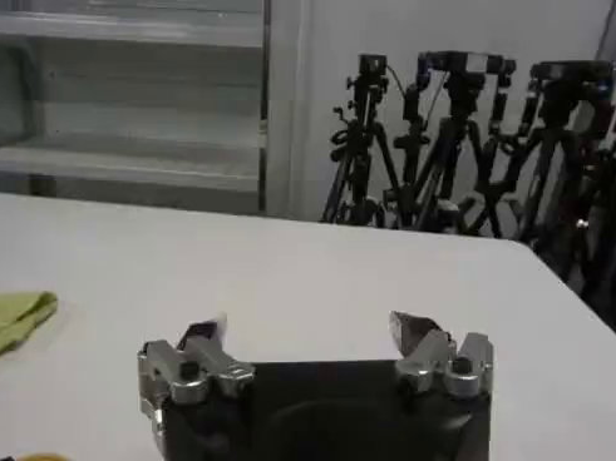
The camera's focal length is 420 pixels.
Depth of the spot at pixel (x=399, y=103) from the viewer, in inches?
That's 60.7 in.
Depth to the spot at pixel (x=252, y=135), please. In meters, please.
Estimated at 1.451 m.
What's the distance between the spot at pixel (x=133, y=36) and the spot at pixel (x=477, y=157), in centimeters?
Just about 100.1 cm.
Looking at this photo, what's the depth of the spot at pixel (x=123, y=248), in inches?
Depth: 21.1 in.
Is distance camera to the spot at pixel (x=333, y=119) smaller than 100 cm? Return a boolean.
false
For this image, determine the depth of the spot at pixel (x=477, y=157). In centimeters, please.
I'd estimate 124.6 cm.
